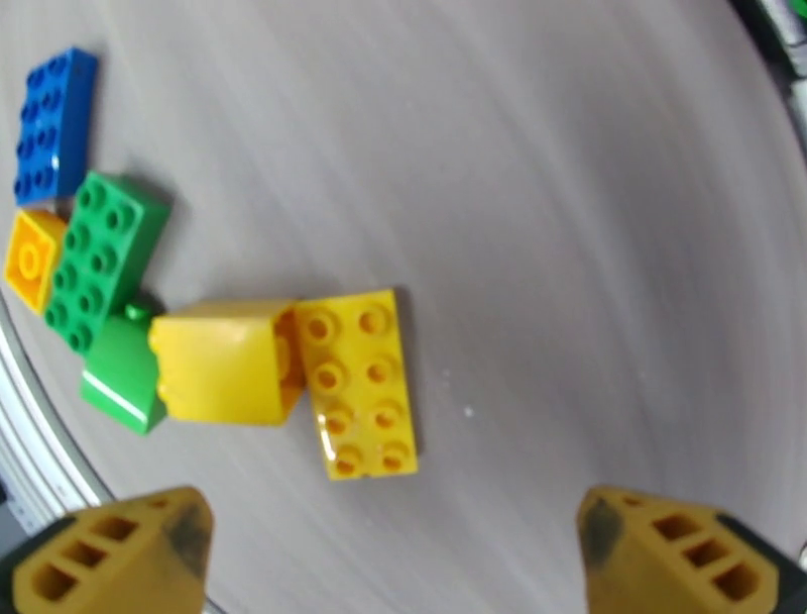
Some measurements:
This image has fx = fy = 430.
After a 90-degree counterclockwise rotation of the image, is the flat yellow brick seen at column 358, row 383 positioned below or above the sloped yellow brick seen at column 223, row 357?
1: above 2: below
1
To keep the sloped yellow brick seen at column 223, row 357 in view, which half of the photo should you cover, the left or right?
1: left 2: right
2
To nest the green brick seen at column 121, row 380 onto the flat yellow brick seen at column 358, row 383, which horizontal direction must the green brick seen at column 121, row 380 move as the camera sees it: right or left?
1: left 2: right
2
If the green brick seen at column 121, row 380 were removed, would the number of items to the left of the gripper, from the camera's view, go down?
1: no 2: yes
2
